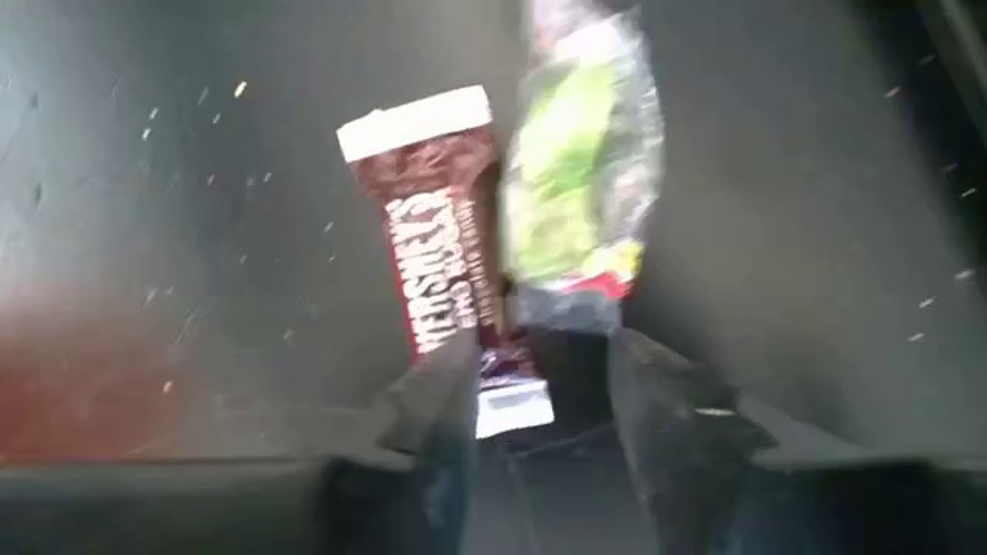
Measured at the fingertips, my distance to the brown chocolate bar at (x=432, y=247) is 3.4 centimetres.
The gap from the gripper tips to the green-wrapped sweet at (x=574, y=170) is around 4.1 centimetres.
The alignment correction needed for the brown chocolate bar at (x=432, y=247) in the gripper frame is 2.3 centimetres to the left and 2.3 centimetres up.
